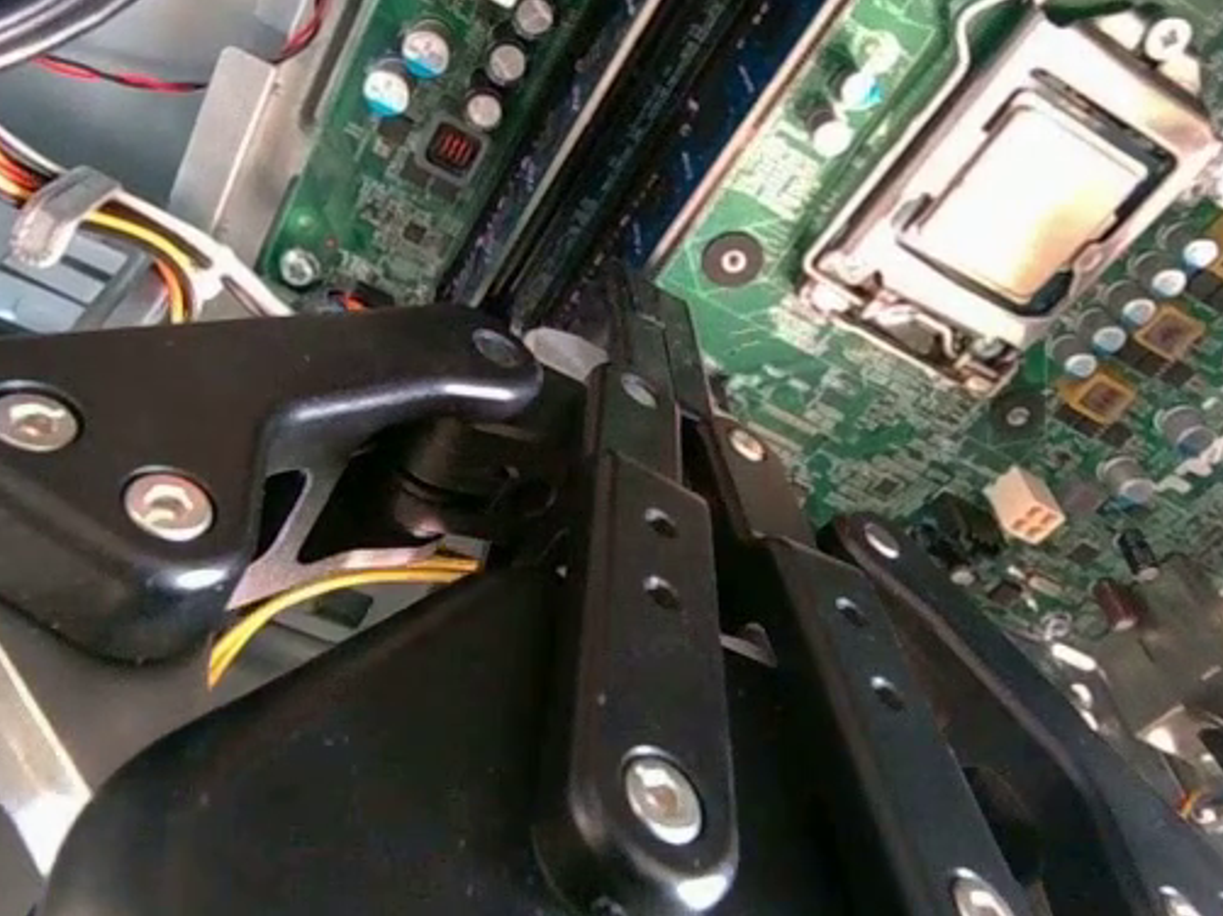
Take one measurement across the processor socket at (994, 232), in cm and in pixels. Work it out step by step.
Actual span ≈ 7.3 cm
Endpoints: (914, 360), (1132, 14)
Apparent span = √((1132 − 914)² + (360 − 14)²) = 409 px
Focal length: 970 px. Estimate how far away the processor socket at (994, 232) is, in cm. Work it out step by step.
Depth = focal length × actual span / apparent span = 970 × 7.3 / 409 = 17.3 cm
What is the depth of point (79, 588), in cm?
6.7
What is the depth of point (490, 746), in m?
0.070
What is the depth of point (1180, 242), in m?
0.181
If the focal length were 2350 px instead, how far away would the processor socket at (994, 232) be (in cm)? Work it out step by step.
Depth = focal length × actual span / apparent span = 2350 × 7.3 / 409 = 41.9 cm
